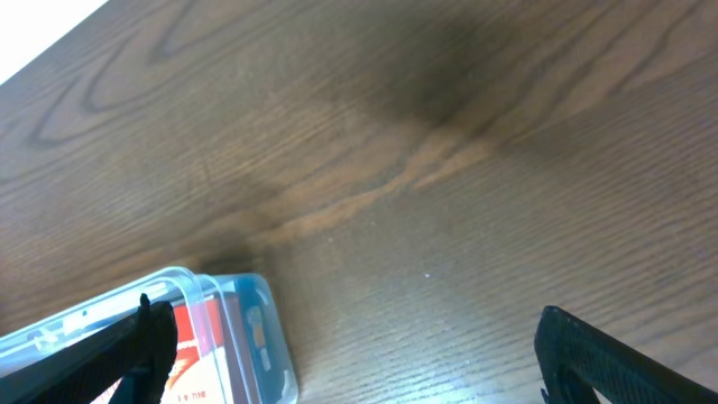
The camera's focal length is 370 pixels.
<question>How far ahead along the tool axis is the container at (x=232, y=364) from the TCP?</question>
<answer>approximately 10.6 centimetres</answer>
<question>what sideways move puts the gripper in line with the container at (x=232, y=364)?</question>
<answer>8.5 centimetres to the left</answer>
